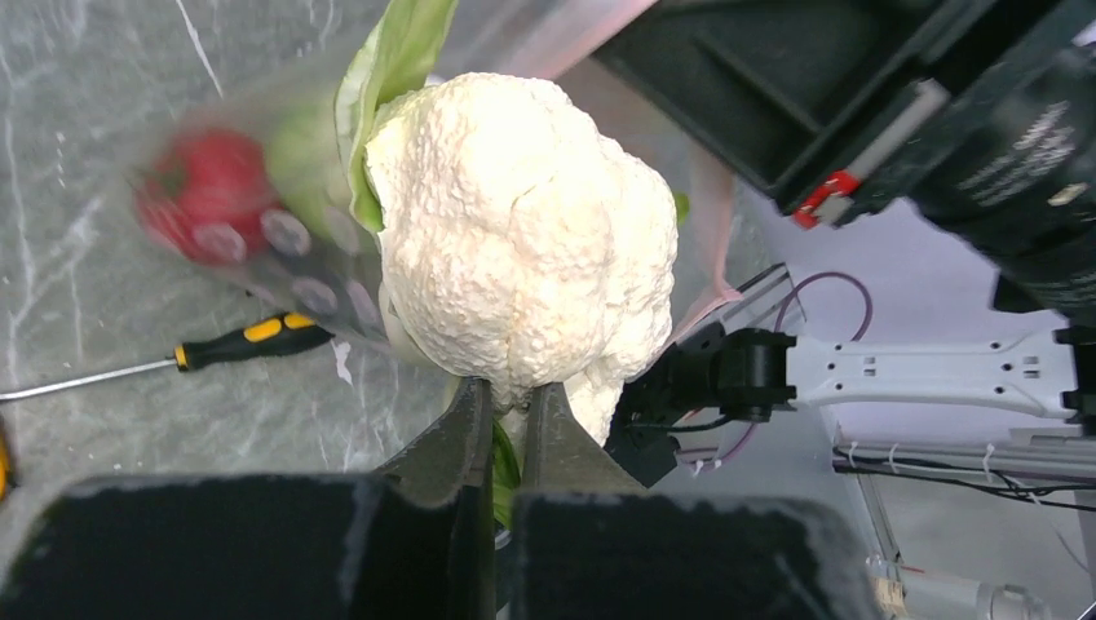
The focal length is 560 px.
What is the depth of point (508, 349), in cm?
12.4
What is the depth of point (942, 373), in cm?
44.4
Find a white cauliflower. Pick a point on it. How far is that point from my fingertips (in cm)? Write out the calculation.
Where the fingertips would meet: pixel (523, 379), depth ≈ 14.9 cm
White cauliflower: pixel (530, 231), depth ≈ 11.7 cm
Ahead = object depth − fingertip depth = 11.7 − 14.9 = -3.2 cm
Right of the fingertips ≈ 0.3 cm
Down from the fingertips ≈ -3.5 cm
Total distance = √(ahead² + right² + down²) = √((-3.2)² + 0.3² + (-3.5)²) = 4.8 cm
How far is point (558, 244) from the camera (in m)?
0.118
